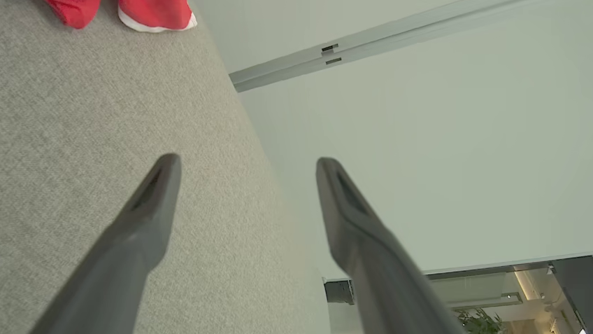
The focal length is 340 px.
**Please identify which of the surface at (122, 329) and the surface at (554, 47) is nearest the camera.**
The surface at (122, 329).

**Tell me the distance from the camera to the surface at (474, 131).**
894 millimeters.

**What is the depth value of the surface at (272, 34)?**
688 millimeters.

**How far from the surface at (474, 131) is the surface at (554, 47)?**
234 millimeters.

